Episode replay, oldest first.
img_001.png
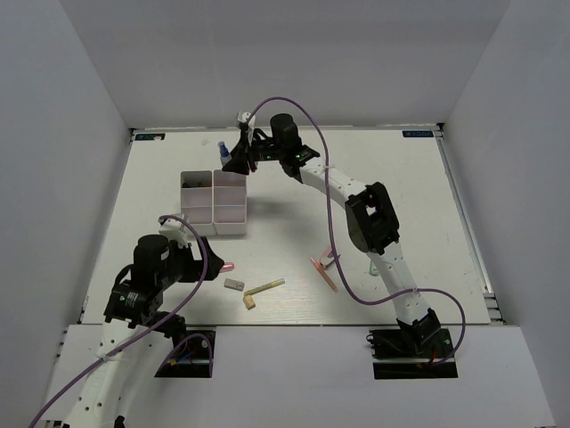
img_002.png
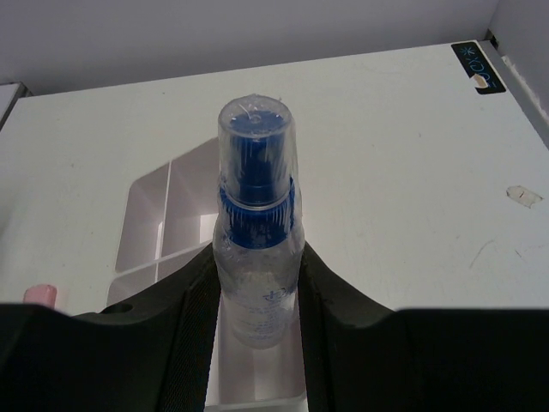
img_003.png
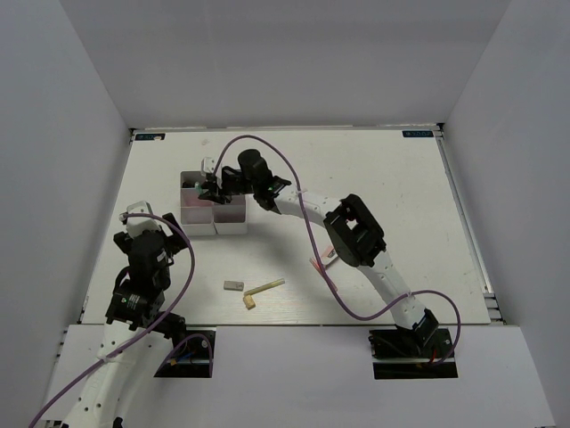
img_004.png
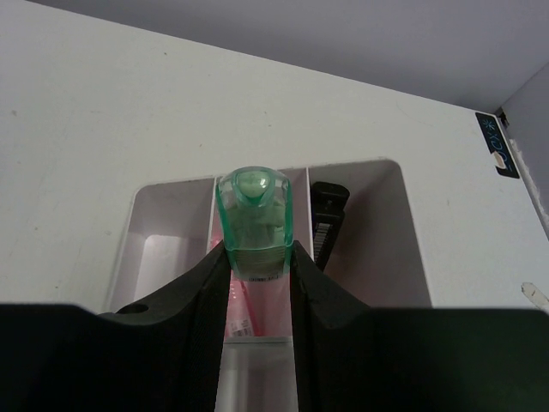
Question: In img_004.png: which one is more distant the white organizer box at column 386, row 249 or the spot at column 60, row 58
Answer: The spot at column 60, row 58, I'd say.

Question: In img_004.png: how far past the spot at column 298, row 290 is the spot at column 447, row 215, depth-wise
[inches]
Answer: It's 10.6 inches farther away.

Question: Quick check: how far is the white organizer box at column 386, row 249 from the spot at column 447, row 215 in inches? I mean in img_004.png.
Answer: Straight line: 8.8 inches.

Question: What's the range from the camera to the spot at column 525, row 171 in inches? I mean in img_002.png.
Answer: Maybe 13.9 inches.

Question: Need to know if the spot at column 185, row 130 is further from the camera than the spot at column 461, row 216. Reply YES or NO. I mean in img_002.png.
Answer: YES

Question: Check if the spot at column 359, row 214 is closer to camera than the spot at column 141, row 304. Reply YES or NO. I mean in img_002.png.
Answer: NO

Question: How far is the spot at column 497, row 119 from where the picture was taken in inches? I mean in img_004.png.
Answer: The spot at column 497, row 119 sits about 20.2 inches away.

